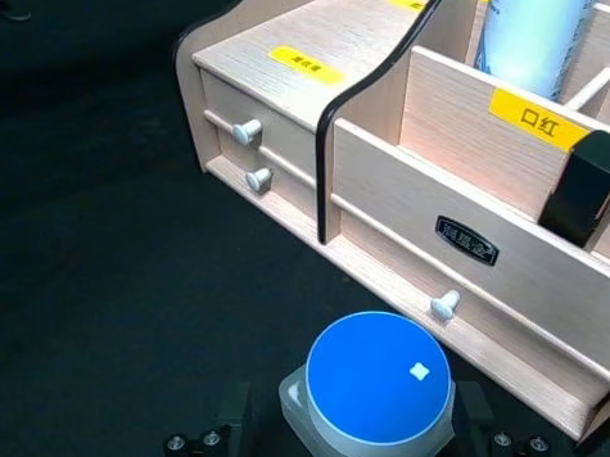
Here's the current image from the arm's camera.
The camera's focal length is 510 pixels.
depth to pixel [393, 197]: 23.0 cm
depth at the jar at [378, 397]: 17.8 cm
